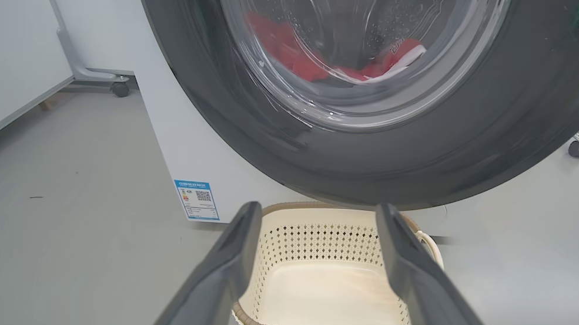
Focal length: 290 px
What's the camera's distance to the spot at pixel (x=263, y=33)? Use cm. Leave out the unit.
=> 40.2
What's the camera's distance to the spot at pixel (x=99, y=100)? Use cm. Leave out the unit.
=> 115.5
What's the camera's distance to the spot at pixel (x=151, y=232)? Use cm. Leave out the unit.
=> 62.9
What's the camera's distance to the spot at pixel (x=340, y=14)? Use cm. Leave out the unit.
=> 40.3
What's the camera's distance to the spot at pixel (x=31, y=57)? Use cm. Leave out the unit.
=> 96.6
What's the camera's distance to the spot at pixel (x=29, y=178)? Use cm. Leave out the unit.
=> 78.3
